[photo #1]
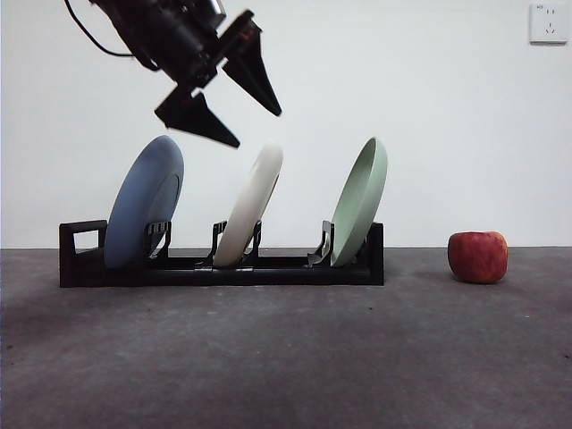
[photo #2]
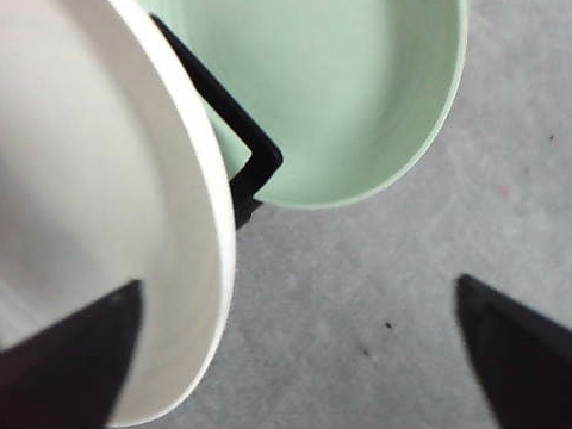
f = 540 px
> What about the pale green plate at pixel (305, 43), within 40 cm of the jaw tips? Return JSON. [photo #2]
{"result": true}
